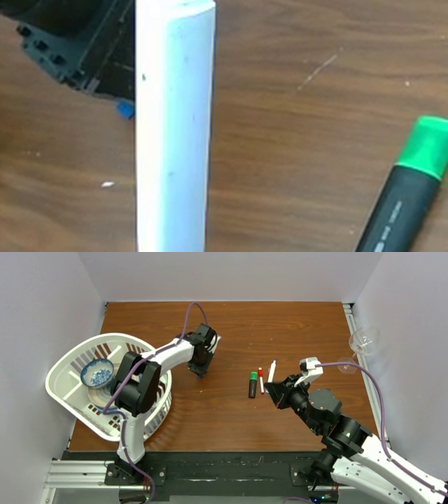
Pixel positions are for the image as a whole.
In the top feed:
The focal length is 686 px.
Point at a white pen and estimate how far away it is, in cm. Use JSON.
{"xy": [172, 115], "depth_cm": 11.1}
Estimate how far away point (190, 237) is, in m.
0.125
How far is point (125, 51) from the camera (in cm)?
43.1
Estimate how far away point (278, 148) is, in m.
0.434
